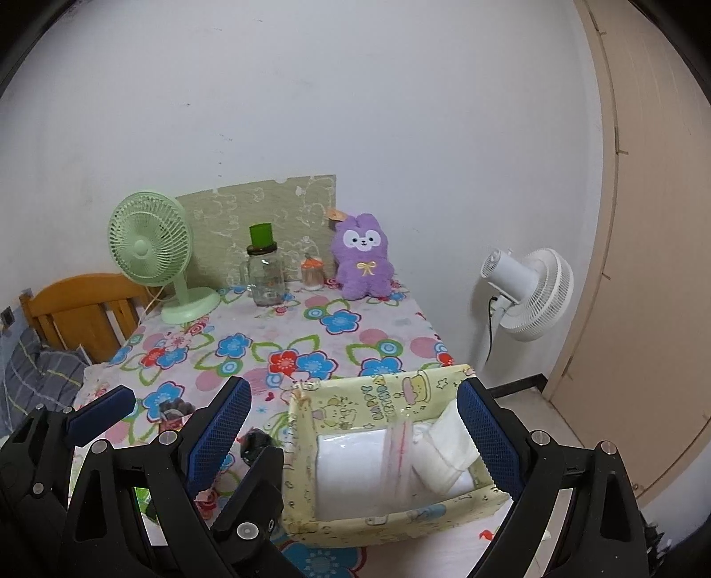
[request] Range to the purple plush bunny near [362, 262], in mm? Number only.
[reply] 631
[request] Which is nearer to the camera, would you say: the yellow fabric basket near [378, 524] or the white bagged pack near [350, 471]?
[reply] yellow fabric basket
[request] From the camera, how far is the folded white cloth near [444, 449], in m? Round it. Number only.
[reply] 0.23
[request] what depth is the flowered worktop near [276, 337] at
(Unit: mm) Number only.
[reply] 521
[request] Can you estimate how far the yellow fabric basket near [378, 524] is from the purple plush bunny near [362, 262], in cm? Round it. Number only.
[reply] 55
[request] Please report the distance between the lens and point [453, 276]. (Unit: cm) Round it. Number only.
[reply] 83
